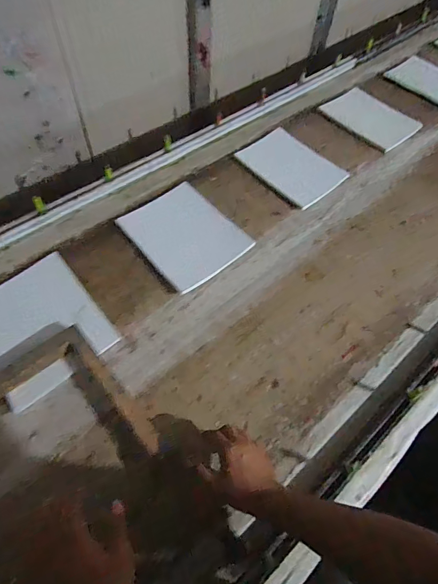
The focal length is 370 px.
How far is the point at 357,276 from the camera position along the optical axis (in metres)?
0.863

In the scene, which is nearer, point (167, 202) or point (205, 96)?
point (167, 202)

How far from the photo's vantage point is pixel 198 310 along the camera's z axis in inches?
31.87

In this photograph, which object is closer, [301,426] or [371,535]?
[371,535]

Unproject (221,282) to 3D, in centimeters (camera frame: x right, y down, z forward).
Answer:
(0.6, -2.1, 85.2)

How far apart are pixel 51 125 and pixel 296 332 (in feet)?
3.088

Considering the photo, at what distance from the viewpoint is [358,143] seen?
1.136 m

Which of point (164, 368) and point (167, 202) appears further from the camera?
point (167, 202)

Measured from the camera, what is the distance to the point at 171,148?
3.350 ft

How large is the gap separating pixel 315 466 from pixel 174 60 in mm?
1286

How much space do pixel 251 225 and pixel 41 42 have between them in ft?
2.347

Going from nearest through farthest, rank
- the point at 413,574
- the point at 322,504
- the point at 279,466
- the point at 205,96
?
the point at 413,574, the point at 322,504, the point at 279,466, the point at 205,96

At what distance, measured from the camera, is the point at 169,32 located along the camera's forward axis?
1199mm

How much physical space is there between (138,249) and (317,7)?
1410 millimetres

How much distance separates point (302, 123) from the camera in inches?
48.89

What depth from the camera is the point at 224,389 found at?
2.326 feet

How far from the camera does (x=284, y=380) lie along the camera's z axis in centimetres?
72.2

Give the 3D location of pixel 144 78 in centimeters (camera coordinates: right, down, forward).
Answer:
(-24.9, -71.7, 124.9)

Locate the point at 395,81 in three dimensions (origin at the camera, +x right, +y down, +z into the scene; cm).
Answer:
(59.6, -71.2, 126.4)

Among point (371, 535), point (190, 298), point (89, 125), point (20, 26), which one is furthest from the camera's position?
point (89, 125)

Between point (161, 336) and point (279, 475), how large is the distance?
1.126 feet

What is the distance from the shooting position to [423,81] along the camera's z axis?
1220mm

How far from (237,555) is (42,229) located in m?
0.746
